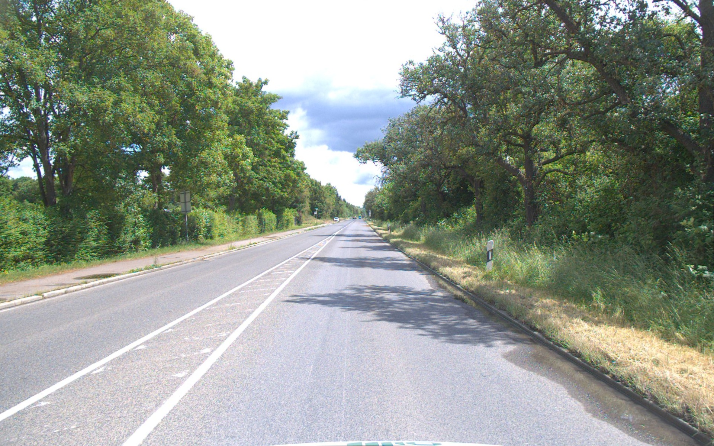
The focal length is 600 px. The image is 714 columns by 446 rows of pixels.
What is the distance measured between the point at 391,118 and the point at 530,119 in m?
38.0

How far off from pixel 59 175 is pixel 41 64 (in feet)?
18.5

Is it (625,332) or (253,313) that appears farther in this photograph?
(253,313)

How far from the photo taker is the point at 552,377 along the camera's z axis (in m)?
6.00

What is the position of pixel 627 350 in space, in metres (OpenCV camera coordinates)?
(2.73, 1.29, 6.19)

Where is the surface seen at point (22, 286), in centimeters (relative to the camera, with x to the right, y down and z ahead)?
(-851, 159, 1502)

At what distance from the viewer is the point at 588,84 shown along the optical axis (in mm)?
14374

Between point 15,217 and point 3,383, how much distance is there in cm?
1445

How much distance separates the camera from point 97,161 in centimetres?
2331

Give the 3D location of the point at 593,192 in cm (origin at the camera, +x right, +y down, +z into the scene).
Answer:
(665, -75, 1734)

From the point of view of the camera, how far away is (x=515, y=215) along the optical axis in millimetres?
27134

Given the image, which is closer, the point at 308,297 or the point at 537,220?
the point at 308,297

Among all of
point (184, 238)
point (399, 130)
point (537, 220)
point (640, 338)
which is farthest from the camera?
point (399, 130)

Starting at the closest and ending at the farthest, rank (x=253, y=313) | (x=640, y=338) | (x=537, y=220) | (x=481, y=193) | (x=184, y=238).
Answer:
(x=640, y=338)
(x=253, y=313)
(x=537, y=220)
(x=481, y=193)
(x=184, y=238)

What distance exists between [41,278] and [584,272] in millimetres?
14266

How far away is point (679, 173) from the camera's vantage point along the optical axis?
12567mm

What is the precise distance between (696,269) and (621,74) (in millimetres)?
4345

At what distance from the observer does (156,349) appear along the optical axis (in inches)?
282

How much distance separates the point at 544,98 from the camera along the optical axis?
57.2 feet

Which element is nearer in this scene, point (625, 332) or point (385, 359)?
point (385, 359)

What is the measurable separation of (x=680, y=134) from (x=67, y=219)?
2030 centimetres

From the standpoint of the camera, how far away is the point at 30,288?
48.2 feet

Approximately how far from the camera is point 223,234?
1800 inches
